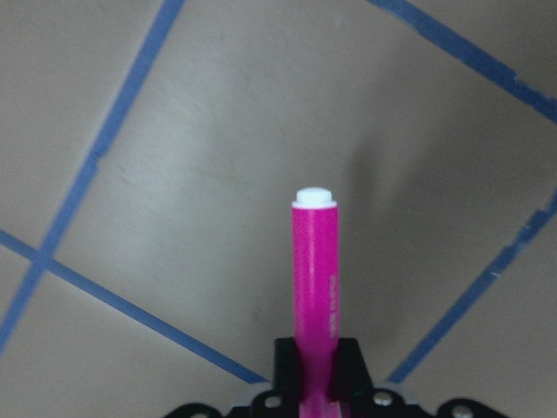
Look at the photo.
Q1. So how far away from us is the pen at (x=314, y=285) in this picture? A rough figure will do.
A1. about 0.14 m

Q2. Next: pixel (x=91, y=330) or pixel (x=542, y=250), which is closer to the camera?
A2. pixel (x=542, y=250)

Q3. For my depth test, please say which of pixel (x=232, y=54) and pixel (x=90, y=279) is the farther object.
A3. pixel (x=90, y=279)

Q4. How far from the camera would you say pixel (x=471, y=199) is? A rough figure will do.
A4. about 0.22 m

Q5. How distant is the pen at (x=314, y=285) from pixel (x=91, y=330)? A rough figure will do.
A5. about 0.19 m

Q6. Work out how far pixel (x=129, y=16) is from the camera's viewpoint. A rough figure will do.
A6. about 0.21 m

